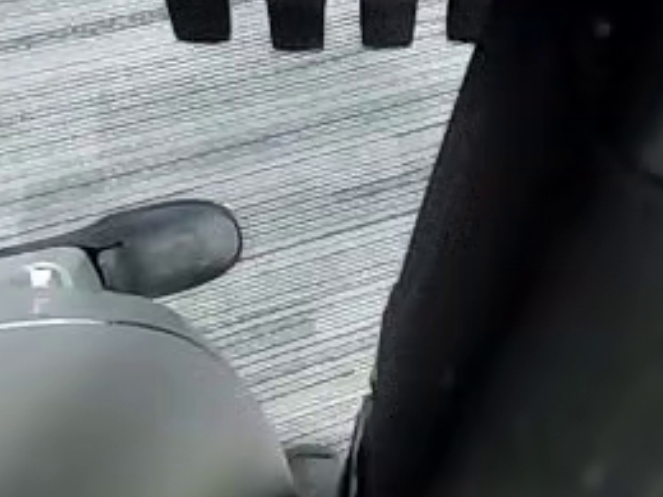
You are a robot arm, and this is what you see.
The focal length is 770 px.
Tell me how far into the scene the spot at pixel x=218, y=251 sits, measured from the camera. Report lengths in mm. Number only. 550
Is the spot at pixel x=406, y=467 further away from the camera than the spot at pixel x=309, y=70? no
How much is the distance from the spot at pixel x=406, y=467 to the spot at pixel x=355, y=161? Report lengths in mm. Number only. 523
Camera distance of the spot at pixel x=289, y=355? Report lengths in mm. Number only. 605
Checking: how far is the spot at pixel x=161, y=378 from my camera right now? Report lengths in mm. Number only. 153
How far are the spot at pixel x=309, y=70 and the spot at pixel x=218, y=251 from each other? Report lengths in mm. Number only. 152
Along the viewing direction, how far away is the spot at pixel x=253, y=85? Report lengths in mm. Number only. 565
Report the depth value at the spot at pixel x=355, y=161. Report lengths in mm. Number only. 590
